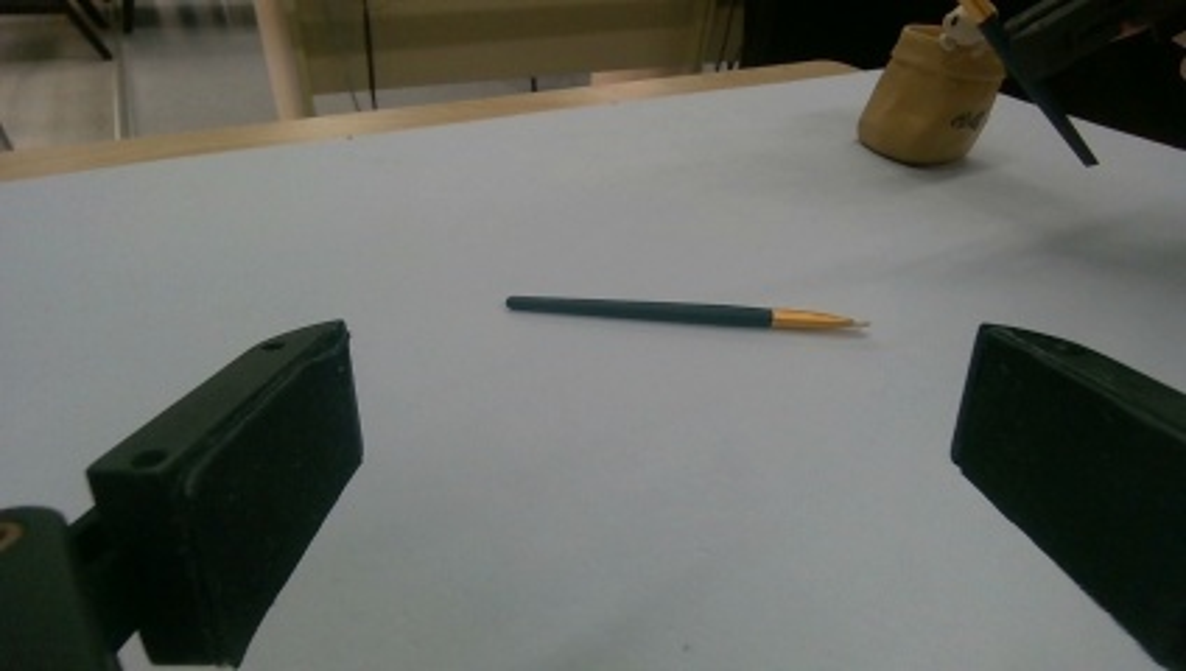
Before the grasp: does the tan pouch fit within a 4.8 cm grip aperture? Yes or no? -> no
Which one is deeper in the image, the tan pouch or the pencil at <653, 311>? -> tan pouch
